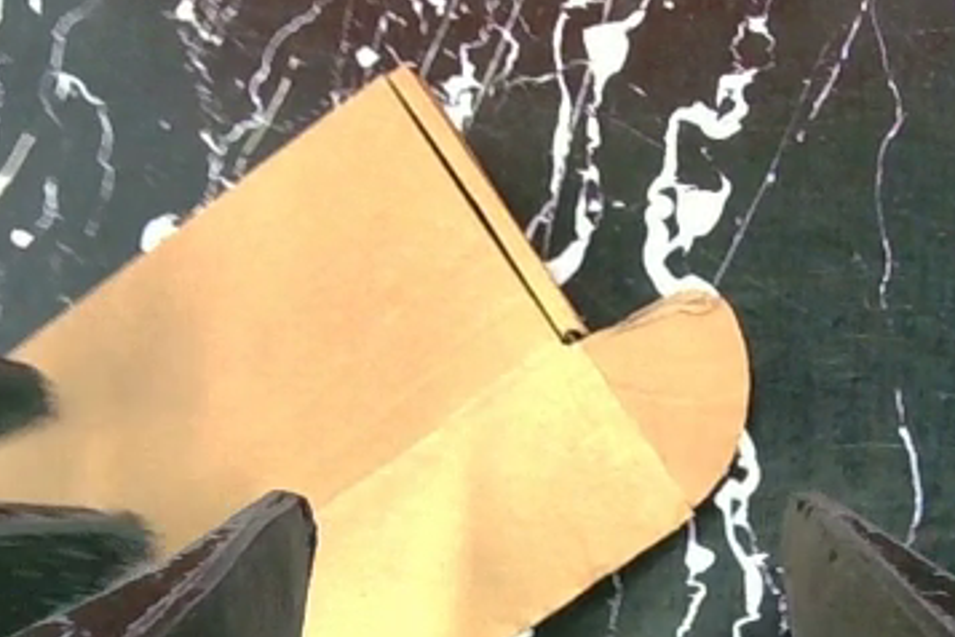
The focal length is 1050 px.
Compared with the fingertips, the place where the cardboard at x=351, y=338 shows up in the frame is higher.
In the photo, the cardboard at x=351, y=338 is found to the left of the gripper.
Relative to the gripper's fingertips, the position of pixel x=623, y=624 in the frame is lower.
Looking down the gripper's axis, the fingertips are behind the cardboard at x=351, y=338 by 10 cm.
